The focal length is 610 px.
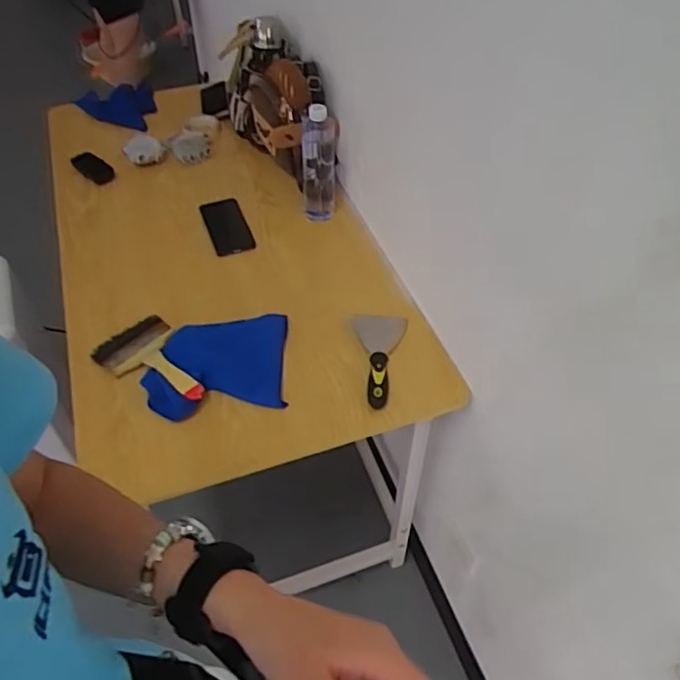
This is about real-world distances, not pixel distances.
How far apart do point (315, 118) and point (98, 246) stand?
494 millimetres

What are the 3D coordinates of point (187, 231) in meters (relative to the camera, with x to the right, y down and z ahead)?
(-0.305, -0.218, 1.227)

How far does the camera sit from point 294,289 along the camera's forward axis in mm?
1118

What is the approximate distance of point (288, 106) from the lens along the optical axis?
1.20 metres

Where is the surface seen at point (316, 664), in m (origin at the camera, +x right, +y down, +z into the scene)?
(-0.013, 0.179, 0.338)

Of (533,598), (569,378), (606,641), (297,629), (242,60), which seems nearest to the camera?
(297,629)

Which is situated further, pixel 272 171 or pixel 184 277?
pixel 272 171

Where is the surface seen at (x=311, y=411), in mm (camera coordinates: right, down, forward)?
(-43, 110, 933)

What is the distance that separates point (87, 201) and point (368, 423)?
794mm

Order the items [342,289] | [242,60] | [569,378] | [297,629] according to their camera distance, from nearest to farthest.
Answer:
[297,629], [569,378], [342,289], [242,60]

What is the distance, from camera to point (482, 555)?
1116mm

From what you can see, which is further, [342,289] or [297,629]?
[342,289]

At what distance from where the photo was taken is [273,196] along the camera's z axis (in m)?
1.33

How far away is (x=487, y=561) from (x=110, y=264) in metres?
0.89

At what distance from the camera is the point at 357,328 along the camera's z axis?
40.51 inches

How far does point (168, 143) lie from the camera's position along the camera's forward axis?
1382mm

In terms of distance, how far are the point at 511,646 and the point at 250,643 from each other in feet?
2.89

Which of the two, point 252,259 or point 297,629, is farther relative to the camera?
point 252,259

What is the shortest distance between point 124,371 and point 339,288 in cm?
39.9

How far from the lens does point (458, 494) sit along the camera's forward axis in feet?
3.72

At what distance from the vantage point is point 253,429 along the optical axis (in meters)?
0.92

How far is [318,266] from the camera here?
117.6 centimetres

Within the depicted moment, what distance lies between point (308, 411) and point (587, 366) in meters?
0.45
